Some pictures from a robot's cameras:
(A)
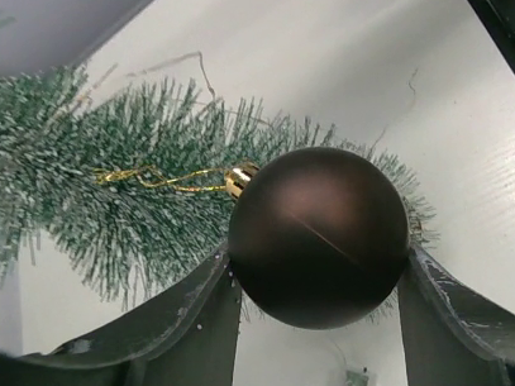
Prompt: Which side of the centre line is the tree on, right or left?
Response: left

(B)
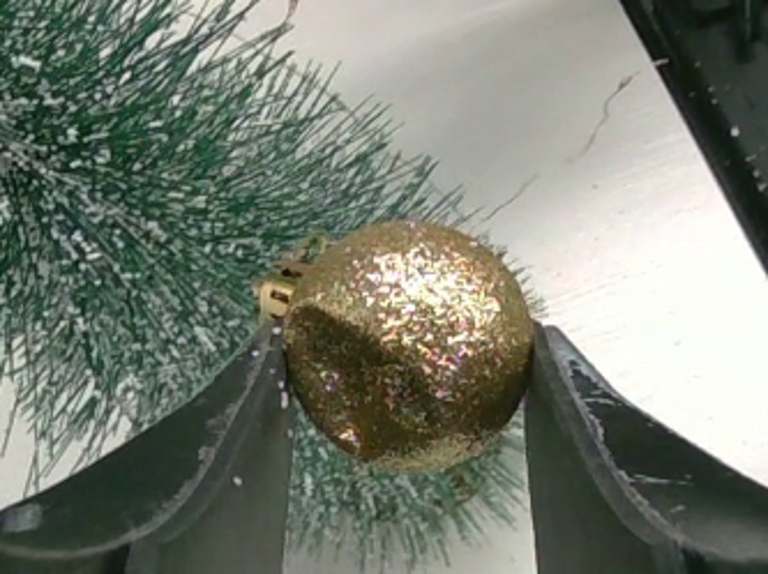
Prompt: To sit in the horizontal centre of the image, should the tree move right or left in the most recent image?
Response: right

